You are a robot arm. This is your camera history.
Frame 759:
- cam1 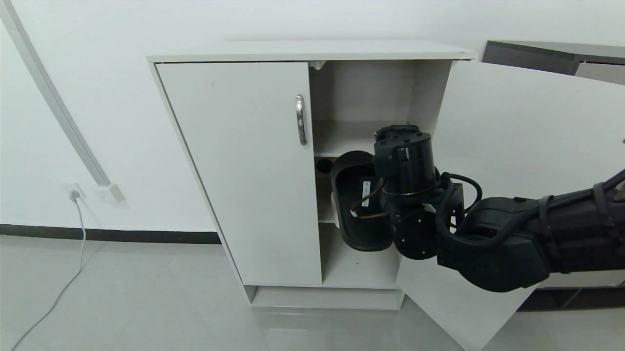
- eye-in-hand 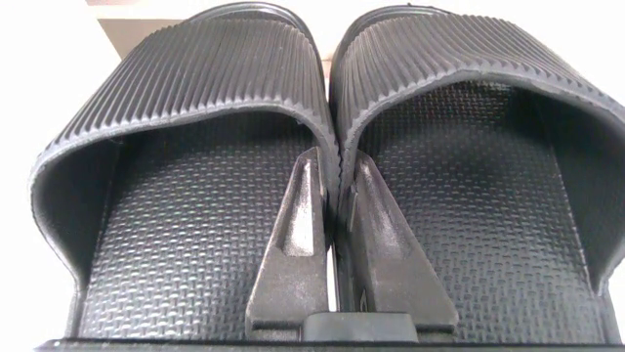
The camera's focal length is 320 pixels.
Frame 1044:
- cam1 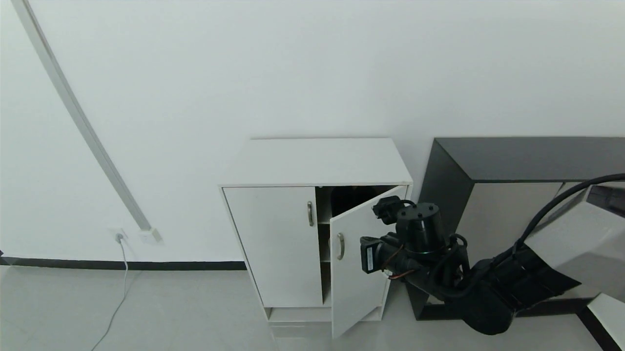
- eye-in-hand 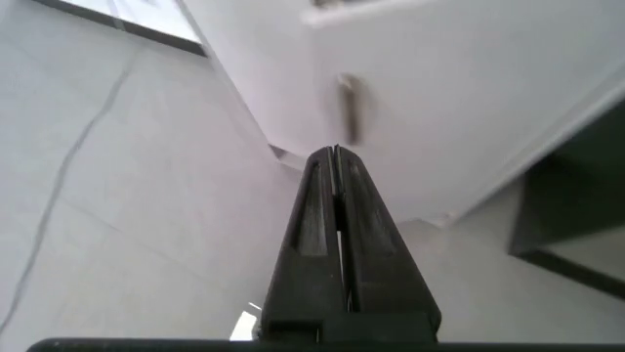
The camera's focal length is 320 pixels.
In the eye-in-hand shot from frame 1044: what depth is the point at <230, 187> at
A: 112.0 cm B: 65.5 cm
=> A
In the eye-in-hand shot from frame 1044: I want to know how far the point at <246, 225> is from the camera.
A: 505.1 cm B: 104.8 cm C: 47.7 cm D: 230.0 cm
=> B
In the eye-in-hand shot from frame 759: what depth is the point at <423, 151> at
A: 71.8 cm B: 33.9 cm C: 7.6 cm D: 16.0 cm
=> D
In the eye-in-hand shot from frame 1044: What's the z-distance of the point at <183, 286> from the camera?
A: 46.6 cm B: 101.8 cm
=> B
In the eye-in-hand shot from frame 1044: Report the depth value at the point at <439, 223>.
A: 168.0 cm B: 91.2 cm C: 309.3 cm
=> B
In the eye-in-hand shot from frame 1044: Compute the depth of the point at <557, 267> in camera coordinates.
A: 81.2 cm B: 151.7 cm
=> A
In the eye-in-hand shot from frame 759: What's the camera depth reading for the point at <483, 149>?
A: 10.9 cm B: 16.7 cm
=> B
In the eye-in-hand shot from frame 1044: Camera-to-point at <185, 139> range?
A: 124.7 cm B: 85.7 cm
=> A
